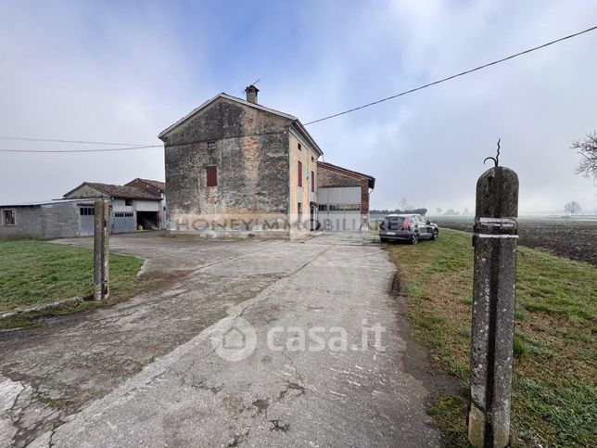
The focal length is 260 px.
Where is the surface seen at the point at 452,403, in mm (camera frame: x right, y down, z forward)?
(1299, 1514, 2217)

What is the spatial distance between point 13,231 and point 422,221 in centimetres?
2865

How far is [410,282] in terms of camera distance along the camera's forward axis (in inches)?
238

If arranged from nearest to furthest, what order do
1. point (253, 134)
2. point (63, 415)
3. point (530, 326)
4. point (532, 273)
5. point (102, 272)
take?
1. point (63, 415)
2. point (530, 326)
3. point (102, 272)
4. point (532, 273)
5. point (253, 134)

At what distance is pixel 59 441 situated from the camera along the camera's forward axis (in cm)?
185

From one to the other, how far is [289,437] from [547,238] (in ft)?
78.0

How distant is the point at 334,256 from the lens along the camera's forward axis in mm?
9742

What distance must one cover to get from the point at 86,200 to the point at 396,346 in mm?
24354

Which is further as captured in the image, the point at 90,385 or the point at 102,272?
the point at 102,272

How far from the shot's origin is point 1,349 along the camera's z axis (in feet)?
10.5

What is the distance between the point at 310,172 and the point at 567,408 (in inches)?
765

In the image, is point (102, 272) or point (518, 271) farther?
point (518, 271)

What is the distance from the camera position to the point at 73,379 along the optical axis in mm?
2559

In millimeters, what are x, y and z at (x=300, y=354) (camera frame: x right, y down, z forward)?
(26, 1491, 3004)

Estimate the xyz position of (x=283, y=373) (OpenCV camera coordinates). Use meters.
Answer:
(-0.15, 1.50, 2.65)

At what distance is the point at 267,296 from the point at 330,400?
290 cm

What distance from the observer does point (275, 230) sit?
15508 mm

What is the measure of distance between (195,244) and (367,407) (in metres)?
13.0

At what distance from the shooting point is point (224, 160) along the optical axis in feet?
53.3

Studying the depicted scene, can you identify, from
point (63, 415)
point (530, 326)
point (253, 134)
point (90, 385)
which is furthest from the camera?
point (253, 134)

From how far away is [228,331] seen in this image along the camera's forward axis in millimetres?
3549

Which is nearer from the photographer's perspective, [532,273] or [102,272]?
[102,272]

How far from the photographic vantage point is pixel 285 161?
15.2m
